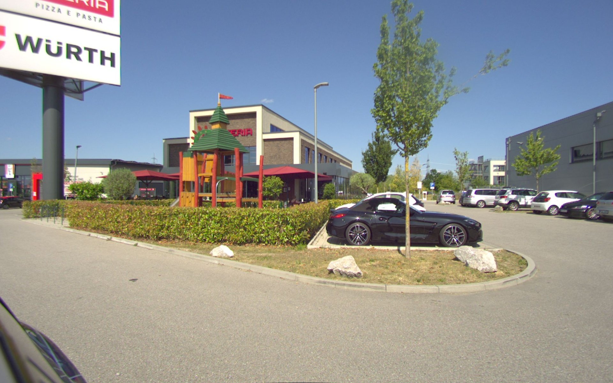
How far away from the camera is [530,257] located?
264 inches

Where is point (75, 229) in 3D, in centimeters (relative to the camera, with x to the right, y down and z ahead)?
(-975, 164, 1371)

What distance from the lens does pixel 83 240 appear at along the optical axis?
11.0 meters

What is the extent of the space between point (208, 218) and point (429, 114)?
20.9 feet

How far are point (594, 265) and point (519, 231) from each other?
5.94 meters

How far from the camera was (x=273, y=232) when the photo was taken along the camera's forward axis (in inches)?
348

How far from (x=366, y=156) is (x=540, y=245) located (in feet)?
54.9

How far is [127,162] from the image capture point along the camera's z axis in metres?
43.2

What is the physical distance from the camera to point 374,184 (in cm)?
1968

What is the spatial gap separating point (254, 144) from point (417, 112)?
971 inches

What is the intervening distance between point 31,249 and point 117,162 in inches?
1358

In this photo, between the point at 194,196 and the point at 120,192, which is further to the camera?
the point at 120,192

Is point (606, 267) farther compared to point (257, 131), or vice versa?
point (257, 131)

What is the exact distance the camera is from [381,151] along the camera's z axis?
76.0 feet

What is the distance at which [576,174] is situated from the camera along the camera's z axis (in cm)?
2274

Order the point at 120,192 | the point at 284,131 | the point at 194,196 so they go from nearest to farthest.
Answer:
the point at 194,196 → the point at 120,192 → the point at 284,131

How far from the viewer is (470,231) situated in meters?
8.22

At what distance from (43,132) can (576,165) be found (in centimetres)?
3741

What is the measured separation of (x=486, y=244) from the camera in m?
8.92

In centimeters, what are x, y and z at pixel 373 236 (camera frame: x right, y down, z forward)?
(195, 122, 866)

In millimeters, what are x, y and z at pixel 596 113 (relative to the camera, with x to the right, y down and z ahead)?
(19407, -4943, 20982)

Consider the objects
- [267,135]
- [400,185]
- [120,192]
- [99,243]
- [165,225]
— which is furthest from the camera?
[400,185]

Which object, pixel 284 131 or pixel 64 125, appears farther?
pixel 284 131
